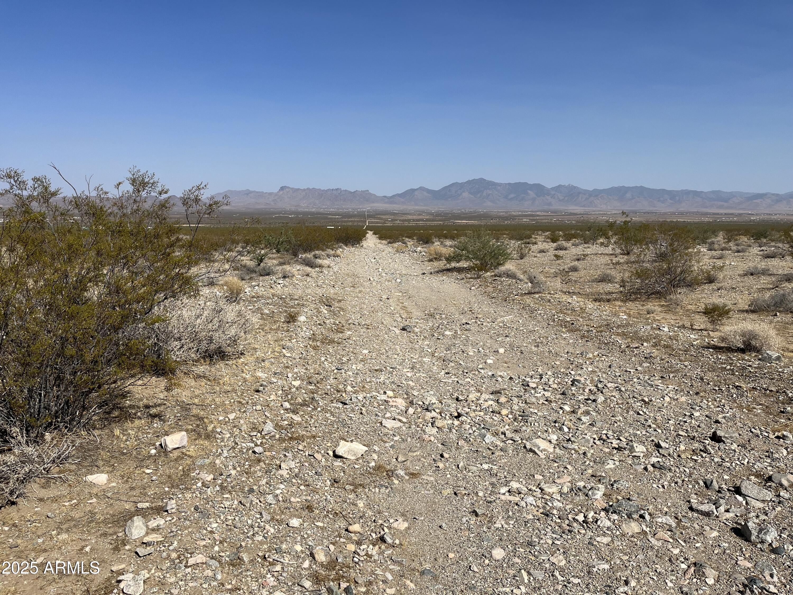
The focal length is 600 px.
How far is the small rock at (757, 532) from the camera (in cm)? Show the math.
Opposite edges: (741, 526), (776, 537)
Physical span ≈ 18.0 cm
Span in the image = √((776 - 741)² + (537 - 526)²) = 37 px
Depth = focal length × physical span / span in the image = 600 × 18.0 / 37 = 291.9 cm
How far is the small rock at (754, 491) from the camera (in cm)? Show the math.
Opposite edges: (739, 484), (769, 500)
Physical span ≈ 20.1 cm
Span in the image = √((769 - 739)² + (500 - 484)²) = 34 px
Depth = focal length × physical span / span in the image = 600 × 20.1 / 34 = 354.7 cm
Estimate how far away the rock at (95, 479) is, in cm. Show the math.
Opposite edges: (85, 479), (108, 479)
Physical span ≈ 13.9 cm
Span in the image = 108 - 85 = 23 px
Depth = focal length × physical span / span in the image = 600 × 13.9 / 23 = 362.6 cm
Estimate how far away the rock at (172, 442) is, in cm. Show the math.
Opposite edges: (161, 445), (187, 437)
Physical span ≈ 18.3 cm
Span in the image = √((187 - 161)² + (445 - 437)²) = 27 px
Depth = focal length × physical span / span in the image = 600 × 18.3 / 27 = 406.7 cm
